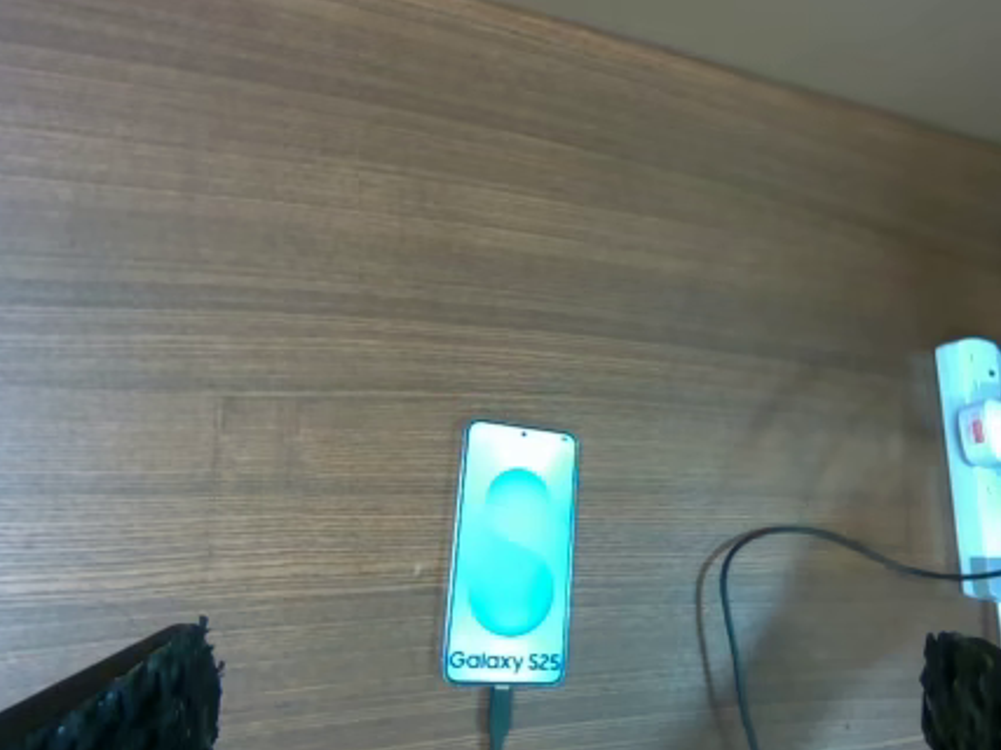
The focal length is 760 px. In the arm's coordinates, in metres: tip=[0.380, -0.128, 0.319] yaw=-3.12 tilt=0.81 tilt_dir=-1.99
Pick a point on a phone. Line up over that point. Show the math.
Phone: at (519, 469)
Where the gripper would land: (317, 617)
Offset right in the picture ≈ 0.106 m
Offset up in the picture ≈ 0.084 m
Picture right, in the arm's axes = (cos(yaw), sin(yaw)) = (cos(-3.12), sin(-3.12)) = (-1.000, -0.022)
Picture up, in the arm's axes = (-sin(yaw), cos(yaw)) = (0.022, -1.000)
Move = offset right · picture right + offset up · picture up = 0.106 · (-1.000, -0.022) + 0.084 · (0.022, -1.000) = (-0.104, -0.086) m
Goal = tip + move = (0.380, -0.128) + (-0.104, -0.086) = (0.276, -0.214) m
Length of the move = √((-0.104)² + (-0.086)²) = 0.135 m
Lined up to begin with (within 0.02 m)? 0.135 ≥ 0.02, so no
